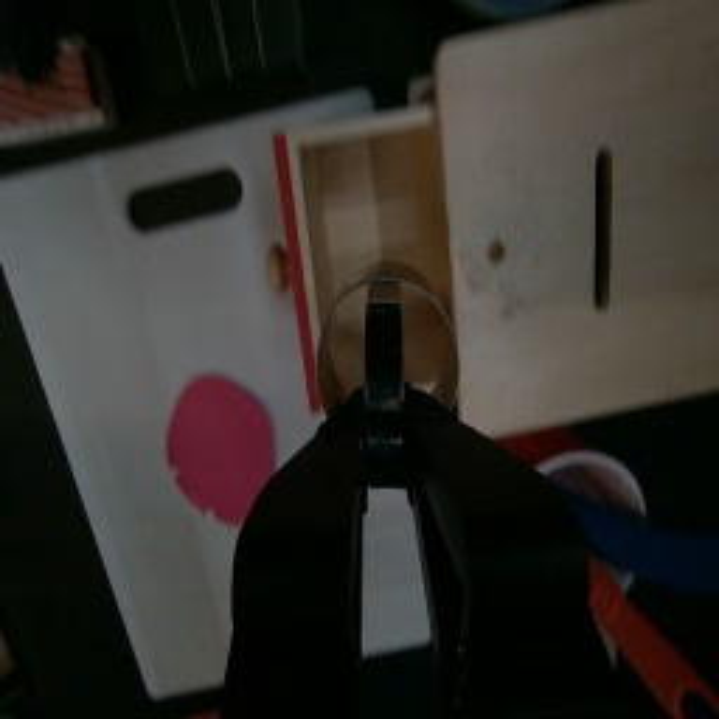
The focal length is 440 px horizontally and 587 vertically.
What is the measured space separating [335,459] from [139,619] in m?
0.393

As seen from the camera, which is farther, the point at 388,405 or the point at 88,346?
the point at 88,346

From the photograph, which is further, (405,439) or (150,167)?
(150,167)

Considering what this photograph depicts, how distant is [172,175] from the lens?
0.296 m

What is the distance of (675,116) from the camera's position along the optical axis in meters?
0.208

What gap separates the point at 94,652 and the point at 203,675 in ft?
0.332

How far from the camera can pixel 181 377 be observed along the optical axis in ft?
1.097

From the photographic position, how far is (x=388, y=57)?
0.283 m

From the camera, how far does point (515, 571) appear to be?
0.071 meters

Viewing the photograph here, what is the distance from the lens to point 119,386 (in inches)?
13.18

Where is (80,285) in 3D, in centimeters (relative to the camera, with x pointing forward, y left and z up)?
(31.4, 20.1, 4.0)

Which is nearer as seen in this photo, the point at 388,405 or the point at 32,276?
the point at 388,405

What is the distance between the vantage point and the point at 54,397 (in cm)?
33.5

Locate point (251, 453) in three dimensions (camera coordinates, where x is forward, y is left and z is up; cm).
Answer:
(35.3, 8.7, -5.7)

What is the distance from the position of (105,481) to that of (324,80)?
29.0 centimetres

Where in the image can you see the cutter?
(383,307)

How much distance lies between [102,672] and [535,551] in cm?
47.9

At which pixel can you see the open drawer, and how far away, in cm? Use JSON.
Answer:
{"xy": [360, 223], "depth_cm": 29.6}

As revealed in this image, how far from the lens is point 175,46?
0.238 m
